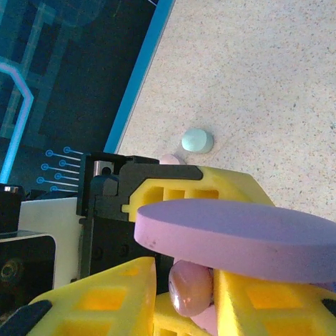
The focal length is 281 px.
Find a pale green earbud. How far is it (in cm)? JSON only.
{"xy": [197, 141], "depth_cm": 48.4}
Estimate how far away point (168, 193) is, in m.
0.115
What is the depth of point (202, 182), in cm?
10.8
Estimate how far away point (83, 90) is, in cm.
68.9
